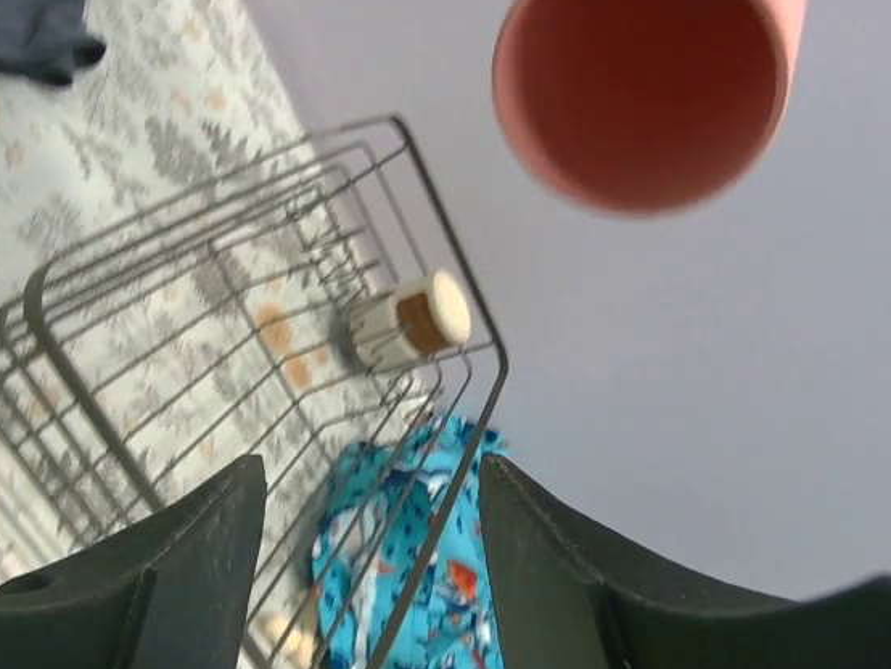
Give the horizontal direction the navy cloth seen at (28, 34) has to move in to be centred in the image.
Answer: right
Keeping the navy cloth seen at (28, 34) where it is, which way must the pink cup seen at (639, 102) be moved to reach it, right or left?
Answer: left
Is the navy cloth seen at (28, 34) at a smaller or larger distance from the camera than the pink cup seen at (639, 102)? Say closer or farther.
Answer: farther
